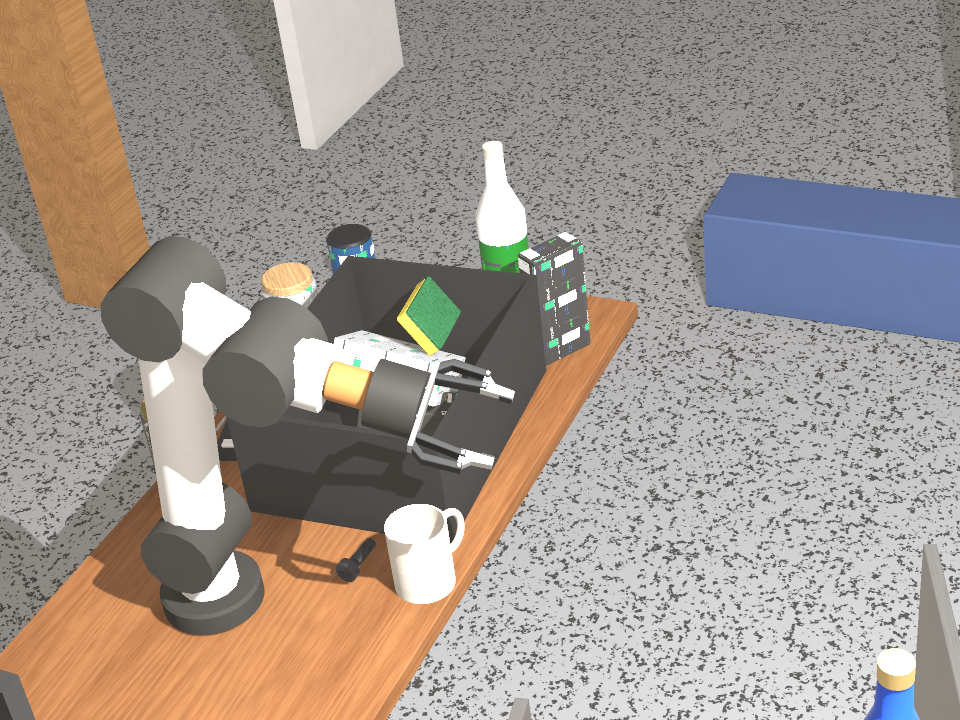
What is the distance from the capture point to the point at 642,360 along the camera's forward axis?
3501mm

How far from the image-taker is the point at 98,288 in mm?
3878

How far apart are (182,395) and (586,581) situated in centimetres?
128.6

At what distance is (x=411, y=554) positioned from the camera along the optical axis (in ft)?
6.532

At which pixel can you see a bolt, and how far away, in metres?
(352, 564), 2.073 metres

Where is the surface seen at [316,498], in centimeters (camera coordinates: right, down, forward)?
(-21.9, 18.6, 216.4)

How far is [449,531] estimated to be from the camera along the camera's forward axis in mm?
2112

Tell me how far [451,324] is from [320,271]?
5.563 ft

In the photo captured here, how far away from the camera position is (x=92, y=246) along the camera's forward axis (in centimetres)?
380.2

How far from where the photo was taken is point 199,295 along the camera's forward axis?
5.772 ft

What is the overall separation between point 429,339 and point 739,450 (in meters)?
1.151

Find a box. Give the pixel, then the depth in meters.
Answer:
(559, 294), 2.384 meters

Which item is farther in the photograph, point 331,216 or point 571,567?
point 331,216

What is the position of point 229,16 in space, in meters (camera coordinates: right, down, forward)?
(-0.831, -1.139, 5.357)

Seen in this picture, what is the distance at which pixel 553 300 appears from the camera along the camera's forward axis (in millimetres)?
2382

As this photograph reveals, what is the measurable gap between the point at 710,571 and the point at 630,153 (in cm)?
163.1

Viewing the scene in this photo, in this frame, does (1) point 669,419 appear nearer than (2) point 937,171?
Yes

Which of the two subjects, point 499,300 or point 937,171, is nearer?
point 499,300

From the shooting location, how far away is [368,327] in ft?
8.153
